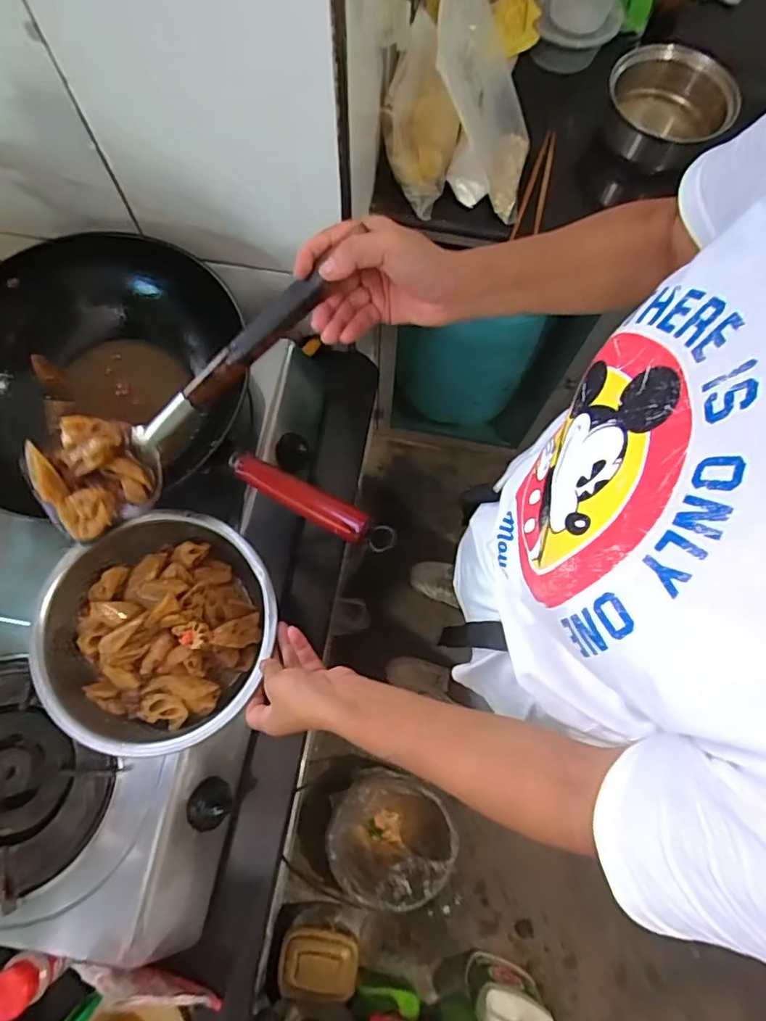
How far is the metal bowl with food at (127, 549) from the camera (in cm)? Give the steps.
Edges: (31, 635), (275, 635)
Real span ≈ 25.1 cm
Span in pixels = 275 - 31 = 244 px
Focal length ≈ 570 px
Distance from the camera = focal length · real span / span in pixels = 570 · 25.1 / 244 = 58.6 cm
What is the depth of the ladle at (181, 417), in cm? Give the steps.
Edges: (25, 468), (332, 288)
Real span ≈ 29.4 cm
Span in pixels = √((332 - 25)² + (468 - 288)²) = 356 px
Distance from the camera = focal length · real span / span in pixels = 570 · 29.4 / 356 = 47.1 cm
